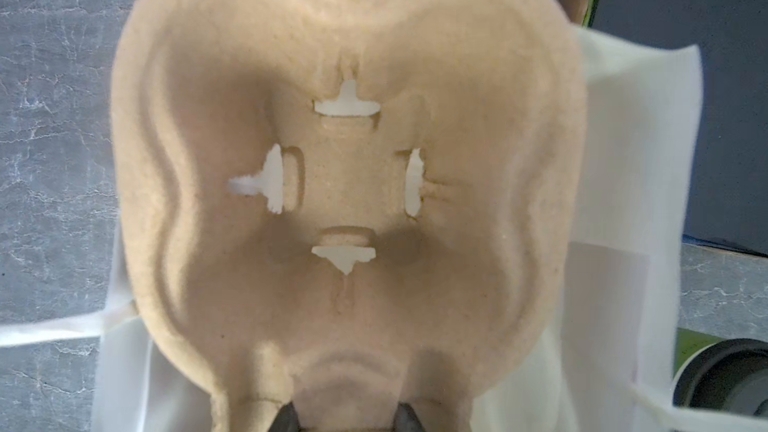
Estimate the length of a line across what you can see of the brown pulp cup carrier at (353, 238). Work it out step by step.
Real span: about 10.3 cm
Edges: (123, 238), (568, 238)
Span in pixels = 568 - 123 = 445 px
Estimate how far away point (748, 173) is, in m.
0.28
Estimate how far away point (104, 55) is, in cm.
35.9
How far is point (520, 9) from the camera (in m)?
0.07
